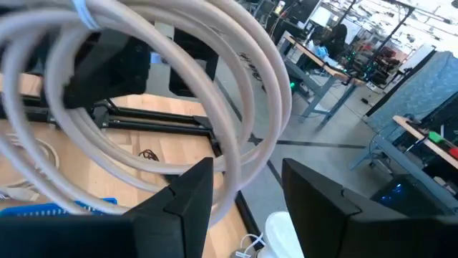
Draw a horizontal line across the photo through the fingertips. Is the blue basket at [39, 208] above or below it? In the photo, the blue basket at [39, 208] is below the fingertips.
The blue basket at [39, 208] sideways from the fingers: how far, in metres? The lateral offset of the blue basket at [39, 208] from the gripper fingertips is 0.303 m to the left.
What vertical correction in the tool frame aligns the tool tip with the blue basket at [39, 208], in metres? According to the wrist camera, the blue basket at [39, 208] sits relative to the claw's center line at 0.187 m down.
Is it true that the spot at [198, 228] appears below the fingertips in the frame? Yes.
